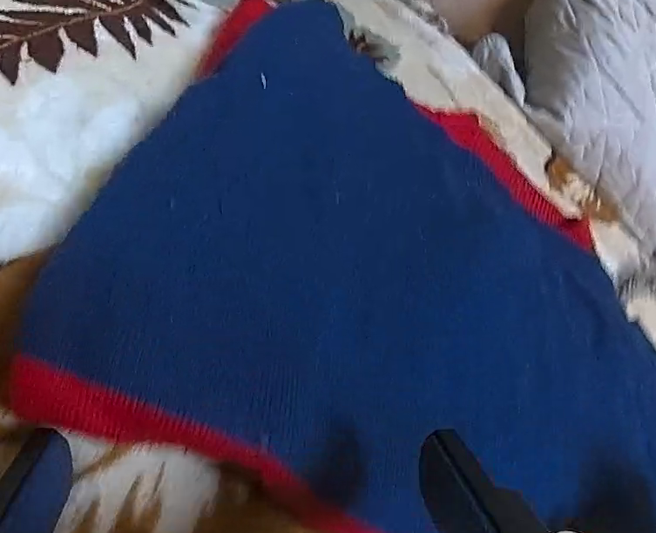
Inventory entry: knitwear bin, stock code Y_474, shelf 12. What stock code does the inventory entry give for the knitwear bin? Y_474
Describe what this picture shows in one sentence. A dark blue knitted garment with red ribbed edges lies on a cream and brown patterned blanket, with dark gripper tips at the bottom and a pale quilted item at the upper right.
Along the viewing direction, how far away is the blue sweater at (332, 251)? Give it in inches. 6.7 in
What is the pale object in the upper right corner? A quilted item, possibly a pillow
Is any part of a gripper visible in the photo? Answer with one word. Yes
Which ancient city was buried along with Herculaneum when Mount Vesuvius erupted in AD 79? Pompeii
